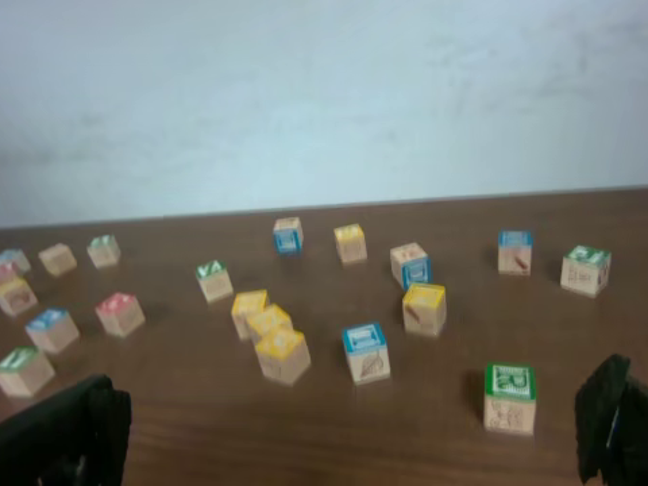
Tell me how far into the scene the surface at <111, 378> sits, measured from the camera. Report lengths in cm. In camera coordinates, the surface at <111, 378> has a depth of 40.8 cm.
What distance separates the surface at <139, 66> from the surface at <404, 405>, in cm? The direct distance between the surface at <139, 66> and the surface at <404, 405> works out to 58.7 cm.
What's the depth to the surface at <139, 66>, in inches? Relative to the camera, the surface at <139, 66> sits at a depth of 25.0 in.
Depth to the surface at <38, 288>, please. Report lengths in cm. The estimated depth of the surface at <38, 288> from the camera is 60.2 cm.
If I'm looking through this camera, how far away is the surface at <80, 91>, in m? From where the picture was taken, the surface at <80, 91> is about 0.677 m away.
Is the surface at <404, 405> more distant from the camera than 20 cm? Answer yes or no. yes
